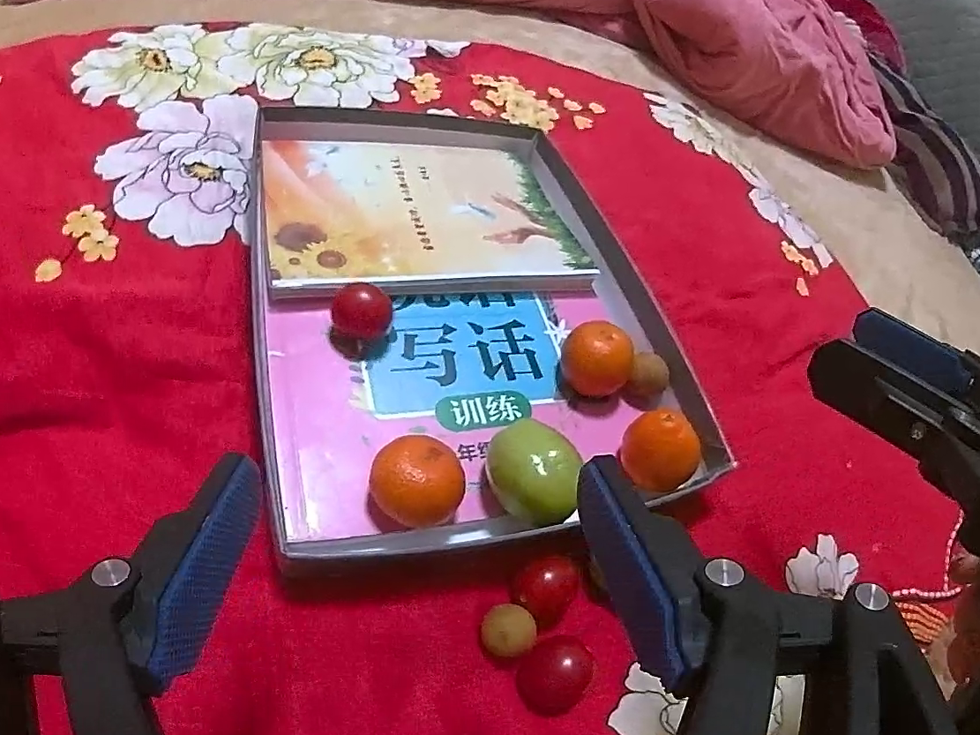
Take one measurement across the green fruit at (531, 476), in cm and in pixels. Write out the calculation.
Real size ≈ 4.0 cm
Endpoints: (513, 514), (555, 430)
Size in pixels = √((555 − 513)² + (514 − 430)²) = 94 px
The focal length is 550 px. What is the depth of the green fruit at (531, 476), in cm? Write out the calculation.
Distance from the camera = focal length × real size ÷ size in pixels = 550 × 4.0 ÷ 94 = 23.4 cm
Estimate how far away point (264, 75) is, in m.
0.416
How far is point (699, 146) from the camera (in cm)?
50.5
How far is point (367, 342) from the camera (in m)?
0.279
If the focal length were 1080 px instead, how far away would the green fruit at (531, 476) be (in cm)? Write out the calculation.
Distance from the camera = focal length × real size ÷ size in pixels = 1080 × 4.0 ÷ 94 = 46.0 cm
